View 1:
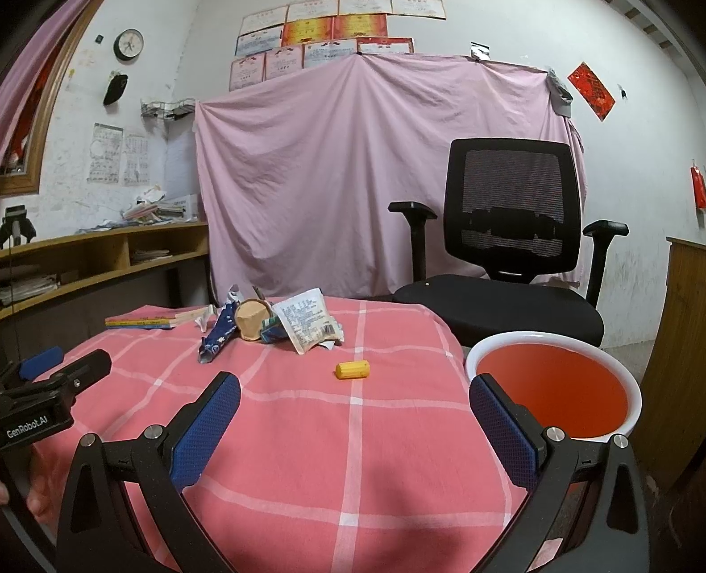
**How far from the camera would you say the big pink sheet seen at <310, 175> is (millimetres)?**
1106 mm

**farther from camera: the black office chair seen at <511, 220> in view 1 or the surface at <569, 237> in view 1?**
the black office chair seen at <511, 220> in view 1

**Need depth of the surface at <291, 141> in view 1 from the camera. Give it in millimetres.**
1076 mm

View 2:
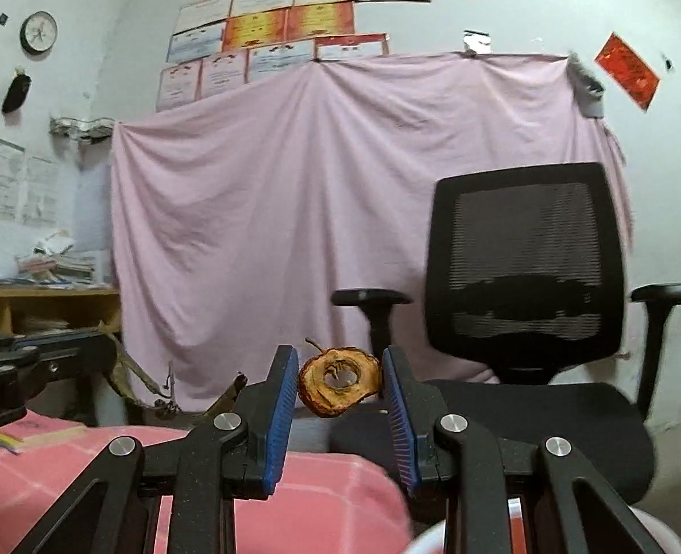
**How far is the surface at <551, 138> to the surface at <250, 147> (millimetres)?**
1049 mm

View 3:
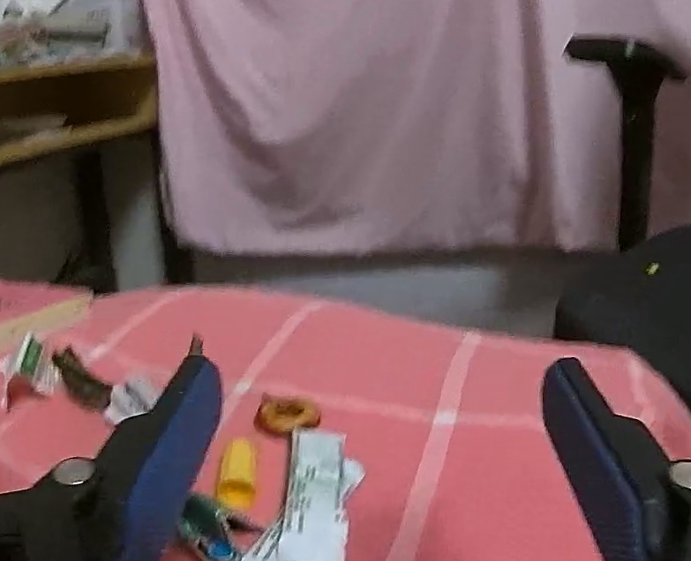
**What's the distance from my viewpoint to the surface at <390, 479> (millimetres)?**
212 mm

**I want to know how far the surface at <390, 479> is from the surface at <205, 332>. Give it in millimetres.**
170 mm

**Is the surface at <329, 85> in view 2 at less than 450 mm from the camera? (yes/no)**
no

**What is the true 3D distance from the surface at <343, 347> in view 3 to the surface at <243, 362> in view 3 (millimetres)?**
57 mm

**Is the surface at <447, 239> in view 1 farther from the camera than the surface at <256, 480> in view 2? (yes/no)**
yes

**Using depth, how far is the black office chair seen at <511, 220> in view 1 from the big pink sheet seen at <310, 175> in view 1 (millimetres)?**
815 mm

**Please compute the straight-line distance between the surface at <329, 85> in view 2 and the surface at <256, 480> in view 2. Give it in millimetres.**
1242 mm

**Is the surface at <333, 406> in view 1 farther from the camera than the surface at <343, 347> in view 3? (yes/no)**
no

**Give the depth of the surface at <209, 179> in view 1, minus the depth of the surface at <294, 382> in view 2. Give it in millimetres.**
996 mm

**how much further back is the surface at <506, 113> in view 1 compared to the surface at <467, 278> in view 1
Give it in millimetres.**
190 mm

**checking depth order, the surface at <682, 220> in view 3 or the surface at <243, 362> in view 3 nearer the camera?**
the surface at <243, 362> in view 3

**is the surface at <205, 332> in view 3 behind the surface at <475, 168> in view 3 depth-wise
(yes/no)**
no

